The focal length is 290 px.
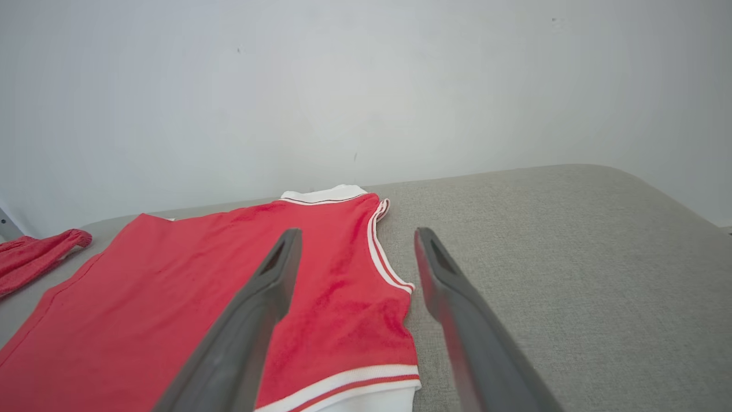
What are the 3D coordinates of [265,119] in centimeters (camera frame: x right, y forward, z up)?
(-21.0, 59.2, 18.1)

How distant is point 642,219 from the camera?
0.295 metres

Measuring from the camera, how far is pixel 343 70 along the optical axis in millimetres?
533

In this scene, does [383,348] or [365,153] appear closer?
[383,348]

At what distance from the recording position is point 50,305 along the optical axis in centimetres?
31.0

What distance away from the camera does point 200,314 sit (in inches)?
10.29

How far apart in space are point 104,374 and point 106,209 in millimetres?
737

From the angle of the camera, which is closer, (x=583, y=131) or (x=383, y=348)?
(x=383, y=348)

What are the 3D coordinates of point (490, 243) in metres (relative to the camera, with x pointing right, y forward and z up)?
(0.126, 0.288, -0.038)

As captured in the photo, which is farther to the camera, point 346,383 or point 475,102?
point 475,102

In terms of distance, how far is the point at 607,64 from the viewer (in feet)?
1.598

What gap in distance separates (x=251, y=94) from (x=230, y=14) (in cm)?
13.9

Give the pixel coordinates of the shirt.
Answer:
[229,287]

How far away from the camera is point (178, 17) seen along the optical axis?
20.01 inches

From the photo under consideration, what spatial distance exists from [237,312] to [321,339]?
6.46 inches

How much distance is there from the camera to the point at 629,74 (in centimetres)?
49.0

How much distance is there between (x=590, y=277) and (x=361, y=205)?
247mm

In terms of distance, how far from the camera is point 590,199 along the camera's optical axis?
33.8 centimetres
